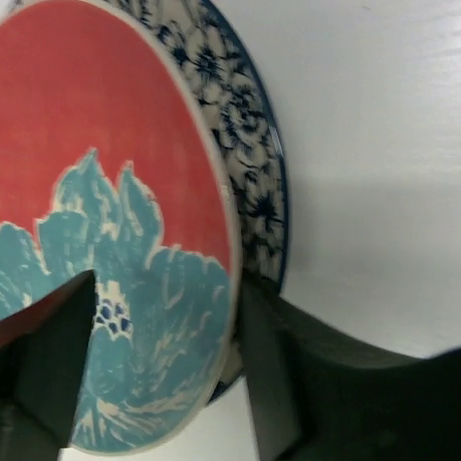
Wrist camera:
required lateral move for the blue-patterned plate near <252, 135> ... Right
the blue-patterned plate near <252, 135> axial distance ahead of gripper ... 2 cm
